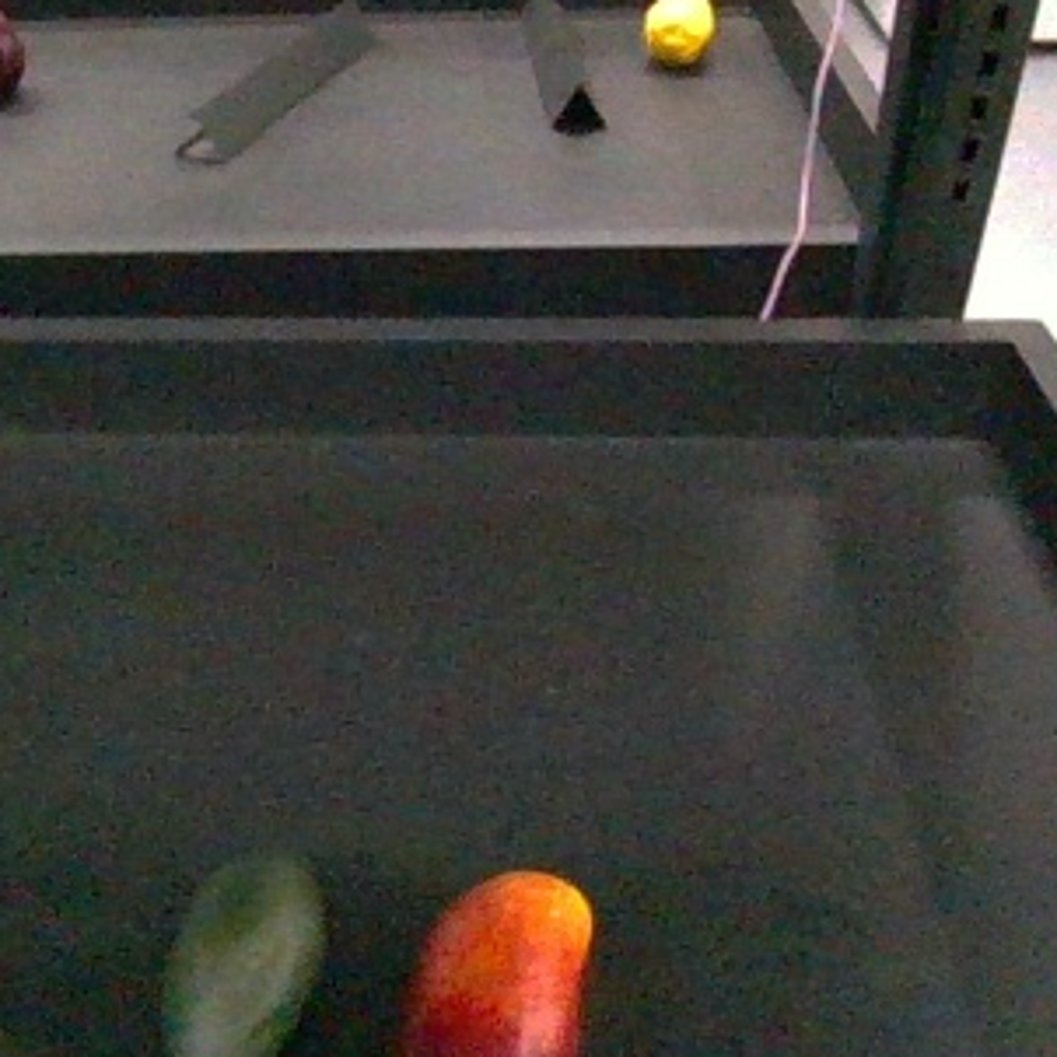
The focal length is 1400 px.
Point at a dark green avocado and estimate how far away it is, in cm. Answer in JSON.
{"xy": [243, 974], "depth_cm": 49.2}
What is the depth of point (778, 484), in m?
0.81
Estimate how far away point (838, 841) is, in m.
0.59
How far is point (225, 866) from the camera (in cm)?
57.8
